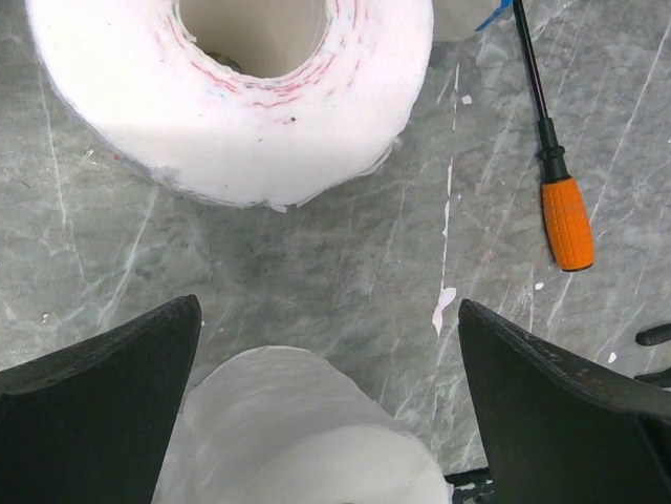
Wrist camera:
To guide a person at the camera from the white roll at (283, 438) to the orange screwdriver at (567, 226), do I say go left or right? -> Right.
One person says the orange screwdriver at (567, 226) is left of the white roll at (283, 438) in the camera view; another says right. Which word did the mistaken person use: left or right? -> Left.
